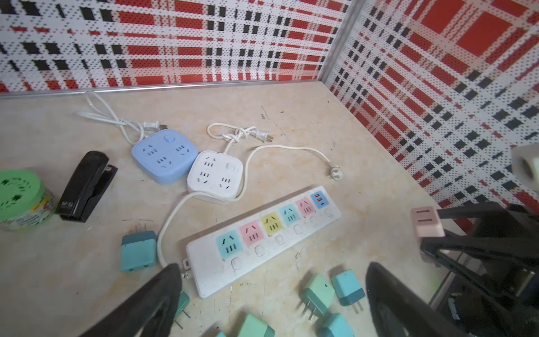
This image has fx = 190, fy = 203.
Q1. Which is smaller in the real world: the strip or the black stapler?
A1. The black stapler

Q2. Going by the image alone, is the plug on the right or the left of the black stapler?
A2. Right

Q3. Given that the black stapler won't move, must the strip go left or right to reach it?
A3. Left

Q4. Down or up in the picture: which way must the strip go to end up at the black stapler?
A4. Up

